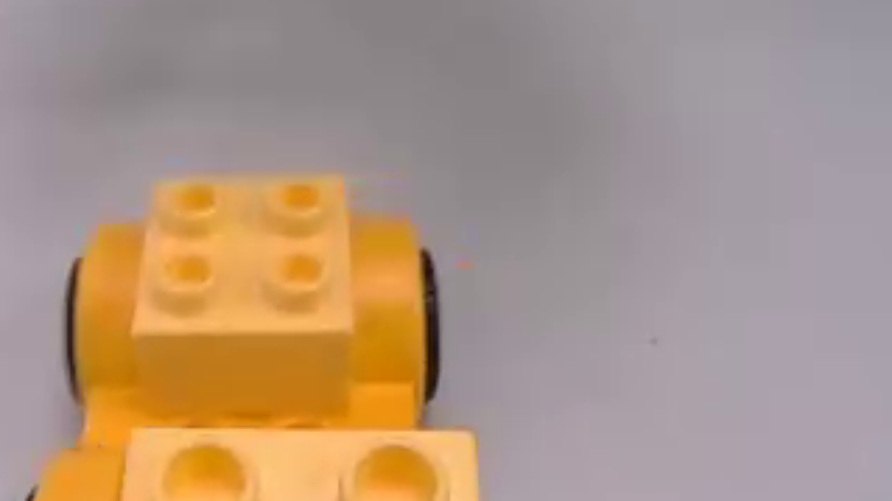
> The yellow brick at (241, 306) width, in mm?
31 mm
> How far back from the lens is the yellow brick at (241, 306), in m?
0.160 m
